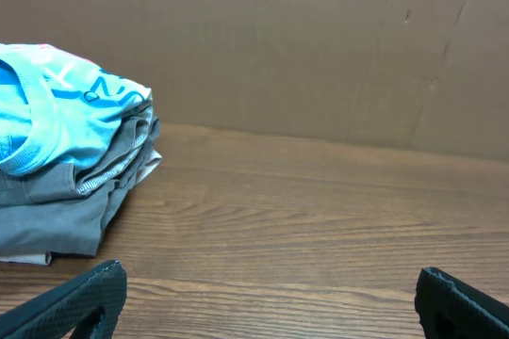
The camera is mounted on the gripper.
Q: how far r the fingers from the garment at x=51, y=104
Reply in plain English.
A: approx 29.7 cm
